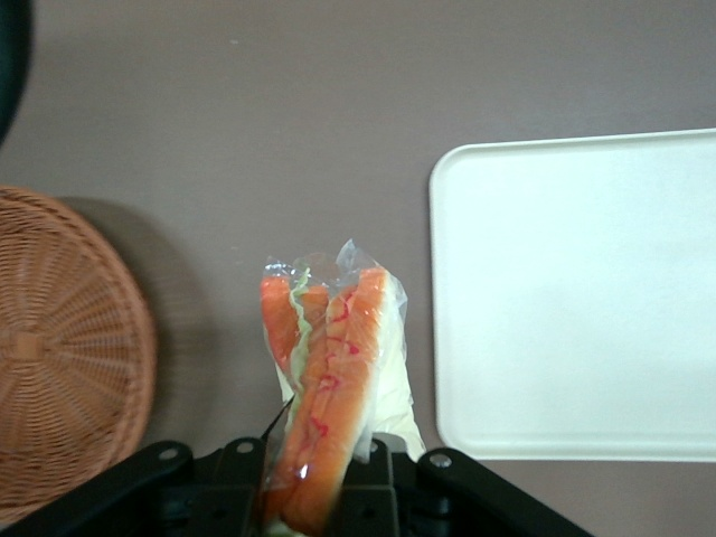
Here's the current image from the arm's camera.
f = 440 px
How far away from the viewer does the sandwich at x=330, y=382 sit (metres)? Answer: approximately 0.12 m
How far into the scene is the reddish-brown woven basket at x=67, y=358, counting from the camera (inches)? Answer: approximately 16 in
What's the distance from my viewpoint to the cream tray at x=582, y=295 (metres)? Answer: approximately 0.36 m
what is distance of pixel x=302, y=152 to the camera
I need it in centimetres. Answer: approximately 38 cm
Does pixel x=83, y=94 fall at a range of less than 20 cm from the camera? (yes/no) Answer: no
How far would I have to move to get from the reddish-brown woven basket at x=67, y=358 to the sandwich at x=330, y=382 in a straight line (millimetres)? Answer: approximately 389 mm
